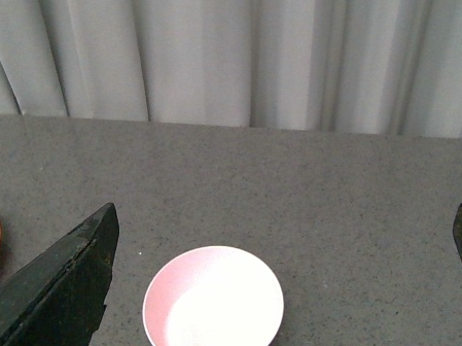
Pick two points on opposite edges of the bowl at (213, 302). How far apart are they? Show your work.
True span ≈ 12.4 cm
Edges: (143, 304), (283, 304)
Span in pixels = 283 − 143 = 140 px
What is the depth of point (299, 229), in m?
0.495
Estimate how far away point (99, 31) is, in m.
0.617
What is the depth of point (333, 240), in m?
0.479
